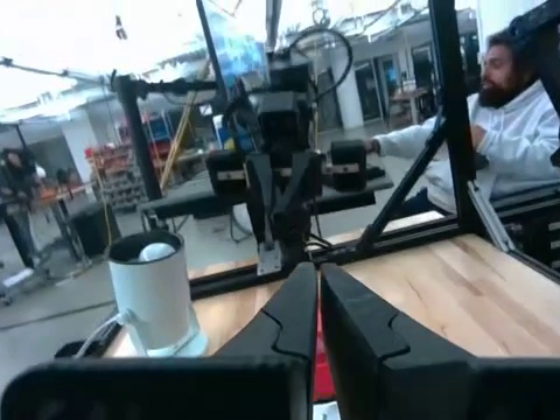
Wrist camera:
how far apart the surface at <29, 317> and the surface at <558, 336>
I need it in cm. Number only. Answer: 296.5
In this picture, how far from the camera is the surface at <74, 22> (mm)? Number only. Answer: 3369
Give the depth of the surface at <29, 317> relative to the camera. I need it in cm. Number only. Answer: 251.5
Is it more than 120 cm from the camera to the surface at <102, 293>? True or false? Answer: True
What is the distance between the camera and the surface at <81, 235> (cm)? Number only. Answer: 333.8
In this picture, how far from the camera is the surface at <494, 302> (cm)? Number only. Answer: 43.2
